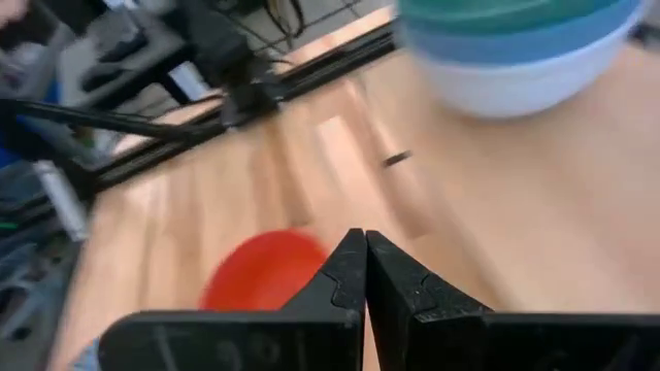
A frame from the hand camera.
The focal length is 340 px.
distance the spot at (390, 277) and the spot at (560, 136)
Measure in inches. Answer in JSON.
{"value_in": 18.0}

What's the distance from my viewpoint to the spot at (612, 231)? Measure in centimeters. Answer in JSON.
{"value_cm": 33.8}

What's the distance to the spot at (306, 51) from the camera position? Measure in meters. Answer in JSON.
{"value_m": 0.756}

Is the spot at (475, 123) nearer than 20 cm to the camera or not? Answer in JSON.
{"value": false}

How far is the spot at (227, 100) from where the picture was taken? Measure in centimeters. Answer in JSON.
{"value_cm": 64.1}

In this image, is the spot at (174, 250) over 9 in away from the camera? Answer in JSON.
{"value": true}

